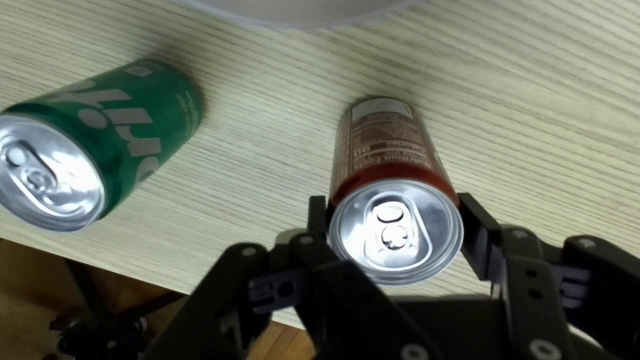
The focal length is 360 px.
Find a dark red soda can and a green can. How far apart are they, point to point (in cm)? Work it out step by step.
Dark red soda can: pixel (389, 145), depth ≈ 15.7 cm
Green can: pixel (145, 124), depth ≈ 17.3 cm
Offset across the image ≈ 11.3 cm
Depth offset = 17.3 − 15.7 = 1.6 cm
Straight-line distance = √(offset across the image² + depth offset²) = √(11.3² + 1.6²) = 11.4 cm
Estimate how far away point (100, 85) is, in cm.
16.8
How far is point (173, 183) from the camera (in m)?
0.269
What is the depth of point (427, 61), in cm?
21.3
